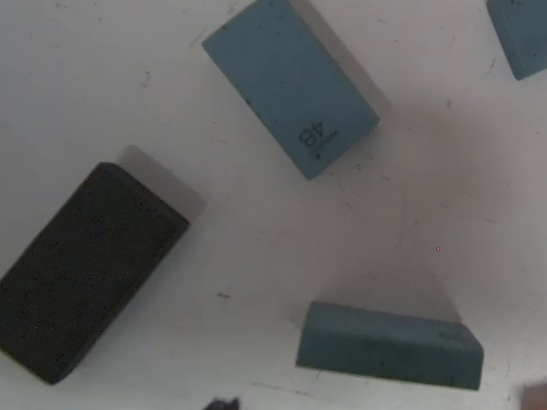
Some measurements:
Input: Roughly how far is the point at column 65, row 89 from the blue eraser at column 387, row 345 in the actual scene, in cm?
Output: Approx. 10.5 centimetres.
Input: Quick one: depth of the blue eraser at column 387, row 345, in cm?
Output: Approx. 12.4 centimetres.
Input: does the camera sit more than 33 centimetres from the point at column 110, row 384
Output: No.
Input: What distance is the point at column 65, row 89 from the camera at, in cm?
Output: Approx. 15.8 centimetres.
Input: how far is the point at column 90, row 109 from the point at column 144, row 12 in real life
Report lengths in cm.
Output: Approx. 2.8 centimetres.
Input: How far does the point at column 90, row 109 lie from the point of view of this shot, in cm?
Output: Approx. 15.8 centimetres.
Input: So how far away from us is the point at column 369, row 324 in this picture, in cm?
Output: Approx. 13.4 centimetres.
